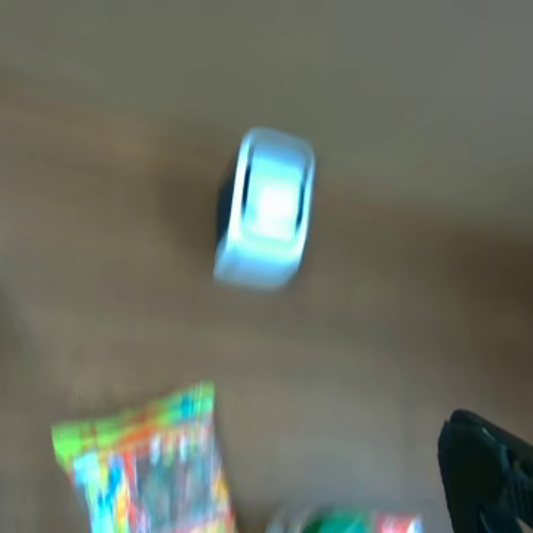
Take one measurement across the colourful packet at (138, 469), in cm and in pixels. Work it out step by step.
True size ≈ 12.4 cm
Opposite edges: (71, 480), (219, 457)
Apparent size = √((219 - 71)² + (480 - 457)²) = 150 px
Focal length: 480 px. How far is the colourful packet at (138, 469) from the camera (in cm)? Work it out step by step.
Distance from the camera = focal length × true size / apparent size = 480 × 12.4 / 150 = 39.7 cm
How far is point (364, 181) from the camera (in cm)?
66.8
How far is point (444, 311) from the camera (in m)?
0.62
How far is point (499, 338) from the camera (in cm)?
63.3
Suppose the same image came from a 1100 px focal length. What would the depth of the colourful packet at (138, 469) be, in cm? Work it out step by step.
Distance from the camera = focal length × true size / apparent size = 1100 × 12.4 / 150 = 90.9 cm
